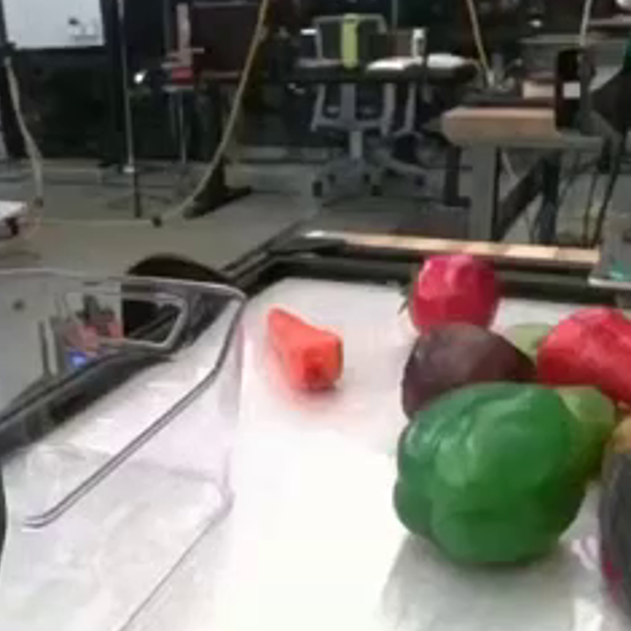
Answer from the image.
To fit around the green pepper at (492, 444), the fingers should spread 3.2 inches.
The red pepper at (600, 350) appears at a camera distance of 19.1 inches.
